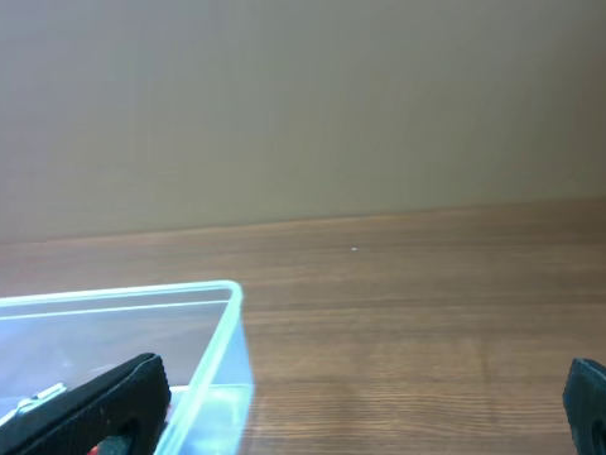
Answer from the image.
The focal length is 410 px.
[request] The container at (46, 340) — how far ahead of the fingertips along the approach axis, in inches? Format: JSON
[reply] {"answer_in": 7}
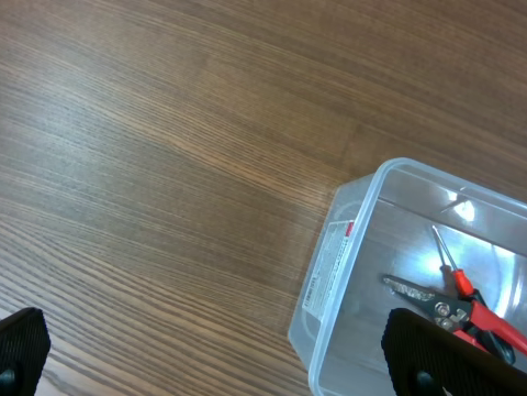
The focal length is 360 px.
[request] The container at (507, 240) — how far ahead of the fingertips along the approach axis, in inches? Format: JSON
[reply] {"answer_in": 9}
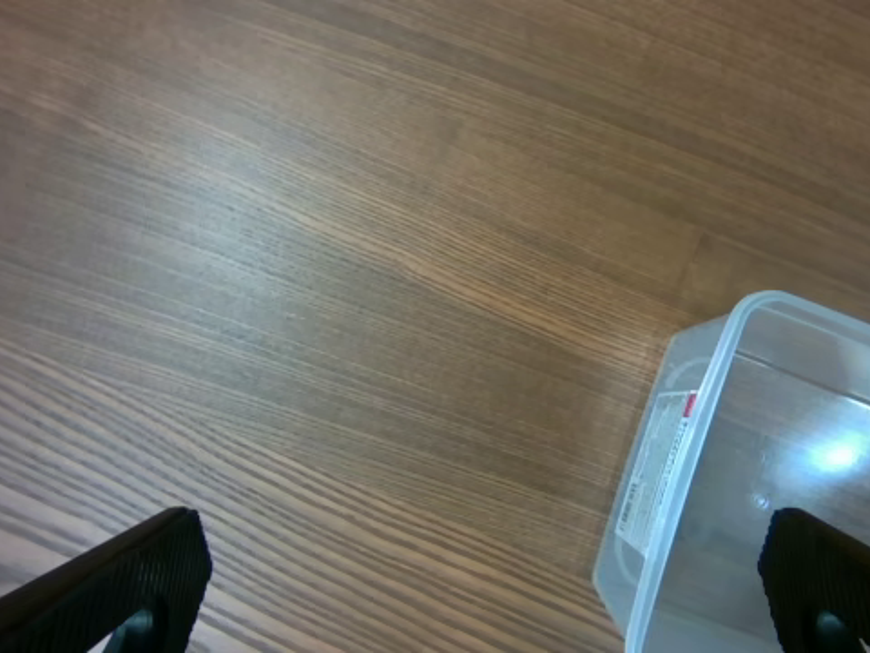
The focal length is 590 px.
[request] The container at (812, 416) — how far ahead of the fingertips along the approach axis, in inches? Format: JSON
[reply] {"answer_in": 9}
